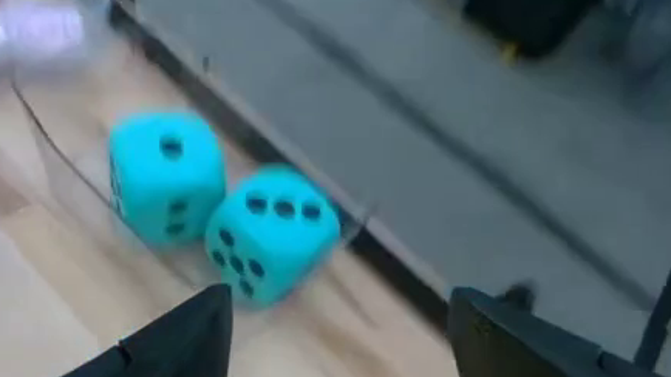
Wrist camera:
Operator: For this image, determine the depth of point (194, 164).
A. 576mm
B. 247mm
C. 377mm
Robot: C
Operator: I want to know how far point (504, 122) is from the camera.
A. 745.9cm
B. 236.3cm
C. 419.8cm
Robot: B
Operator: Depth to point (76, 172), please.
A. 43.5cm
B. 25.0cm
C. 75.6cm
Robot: A
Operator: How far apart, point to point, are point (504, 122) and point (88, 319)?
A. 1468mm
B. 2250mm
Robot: B
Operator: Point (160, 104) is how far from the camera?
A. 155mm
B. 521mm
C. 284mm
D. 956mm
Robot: B
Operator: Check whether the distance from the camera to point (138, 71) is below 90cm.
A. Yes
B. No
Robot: A
